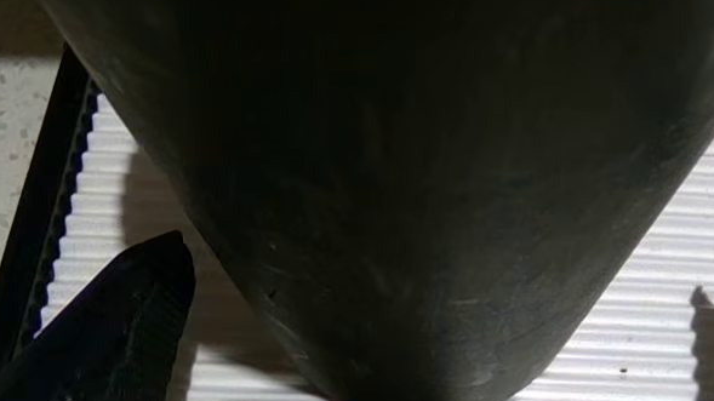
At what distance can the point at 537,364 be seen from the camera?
11.9 cm

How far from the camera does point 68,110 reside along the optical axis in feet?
0.578

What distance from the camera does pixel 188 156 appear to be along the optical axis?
2.57 inches

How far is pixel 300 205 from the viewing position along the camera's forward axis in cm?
6.3

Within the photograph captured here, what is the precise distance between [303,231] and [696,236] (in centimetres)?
11.0

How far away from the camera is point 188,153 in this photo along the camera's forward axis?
0.065m

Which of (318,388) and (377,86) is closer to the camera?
(377,86)

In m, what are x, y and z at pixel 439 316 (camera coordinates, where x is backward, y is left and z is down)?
(-0.082, -0.009, 0.012)

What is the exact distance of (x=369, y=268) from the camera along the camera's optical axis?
0.235 ft

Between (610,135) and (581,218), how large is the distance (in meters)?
0.014

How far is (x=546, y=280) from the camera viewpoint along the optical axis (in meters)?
0.080

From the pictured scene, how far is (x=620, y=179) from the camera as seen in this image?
0.063m

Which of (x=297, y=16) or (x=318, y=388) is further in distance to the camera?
(x=318, y=388)

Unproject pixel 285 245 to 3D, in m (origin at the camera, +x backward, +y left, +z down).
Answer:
(-0.072, 0.006, 0.004)

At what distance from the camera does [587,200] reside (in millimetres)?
65

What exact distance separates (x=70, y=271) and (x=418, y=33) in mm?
127

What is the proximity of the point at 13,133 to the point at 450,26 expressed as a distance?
0.791 feet

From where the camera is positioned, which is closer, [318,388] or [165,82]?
[165,82]

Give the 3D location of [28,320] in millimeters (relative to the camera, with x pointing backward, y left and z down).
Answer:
(-149, 61, 23)

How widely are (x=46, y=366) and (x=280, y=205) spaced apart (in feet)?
0.161

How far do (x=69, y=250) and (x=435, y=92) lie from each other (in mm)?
126
